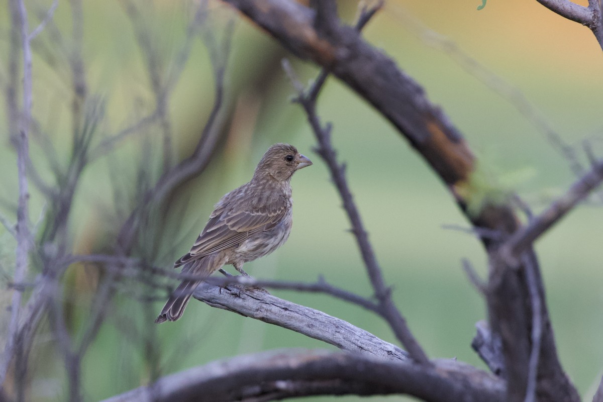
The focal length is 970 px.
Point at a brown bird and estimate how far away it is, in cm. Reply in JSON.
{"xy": [241, 225], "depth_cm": 60.8}
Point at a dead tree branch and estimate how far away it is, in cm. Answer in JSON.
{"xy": [298, 320], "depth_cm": 50.5}
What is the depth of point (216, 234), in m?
0.597
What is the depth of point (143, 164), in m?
0.376
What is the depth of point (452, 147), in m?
0.332
